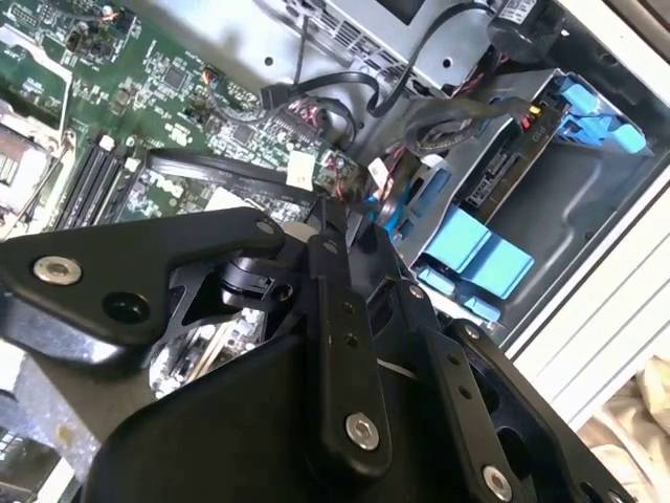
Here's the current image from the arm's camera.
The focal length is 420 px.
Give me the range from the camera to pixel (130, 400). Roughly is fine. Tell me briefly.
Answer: About 6cm.
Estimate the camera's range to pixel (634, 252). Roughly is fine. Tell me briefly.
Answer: The depth is 39cm.
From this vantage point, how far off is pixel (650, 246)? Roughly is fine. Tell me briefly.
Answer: 39cm, roughly.
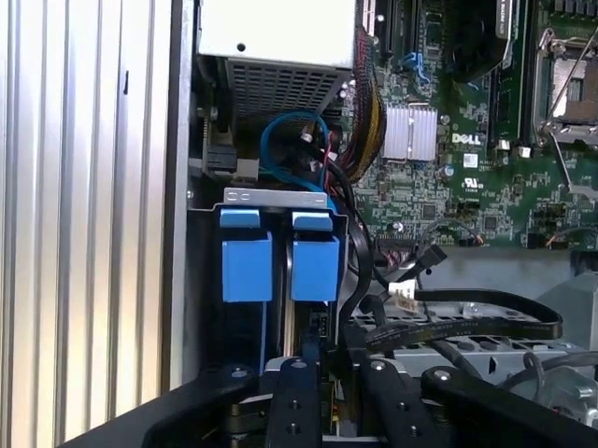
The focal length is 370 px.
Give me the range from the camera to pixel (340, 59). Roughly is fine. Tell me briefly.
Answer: About 15cm.
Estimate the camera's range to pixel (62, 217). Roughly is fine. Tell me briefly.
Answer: The depth is 29cm.
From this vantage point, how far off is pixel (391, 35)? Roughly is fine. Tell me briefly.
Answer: 29cm, roughly.
